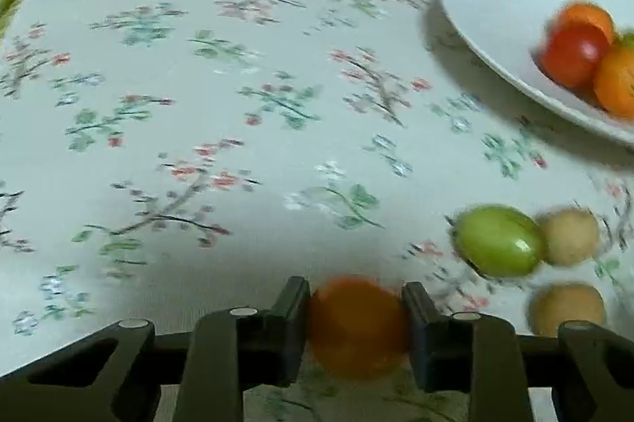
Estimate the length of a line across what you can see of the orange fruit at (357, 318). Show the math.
Actual span ≈ 2.9 cm
Endpoints: (357, 277), (357, 380)
Span in pixels = 380 - 277 = 103 px
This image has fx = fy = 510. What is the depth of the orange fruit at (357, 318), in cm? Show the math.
Depth = focal length × actual span / span in pixels = 510 × 2.9 / 103 = 14.4 cm
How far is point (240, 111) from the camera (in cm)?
23.9
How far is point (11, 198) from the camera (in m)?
0.186
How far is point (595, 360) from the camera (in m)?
0.078
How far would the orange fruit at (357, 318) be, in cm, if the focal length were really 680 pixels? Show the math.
Depth = focal length × actual span / span in pixels = 680 × 2.9 / 103 = 19.1 cm
